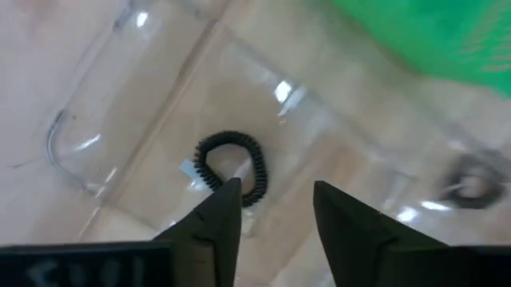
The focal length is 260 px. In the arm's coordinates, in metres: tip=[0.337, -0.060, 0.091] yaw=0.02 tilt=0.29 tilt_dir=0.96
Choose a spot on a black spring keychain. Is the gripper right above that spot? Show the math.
Black spring keychain: at (224, 138)
Going straight down, the gripper lands at: (254, 160)
Gap right in the image ≈ -0.021 m
Gap up in the image ≈ 0.016 m
Image right, in the arm's axes = (cos(yaw), sin(yaw)) = (cos(0.02), sin(0.02)) = (1.000, 0.020)
Image up, in the arm's axes = (-sin(yaw), cos(yaw)) = (-0.020, 1.000)
Move = gap right × image right + gap up × image up = -0.021 × (1.000, 0.020) + 0.016 × (-0.020, 1.000) = (-0.021, 0.016) m
New position = tip + move = (0.337, -0.060) + (-0.021, 0.016) = (0.316, -0.044) m
Length of the move = √((-0.021)² + 0.016²) = 0.026 m
Lined up (within 0.02 m)? 0.026 ≥ 0.02, so no
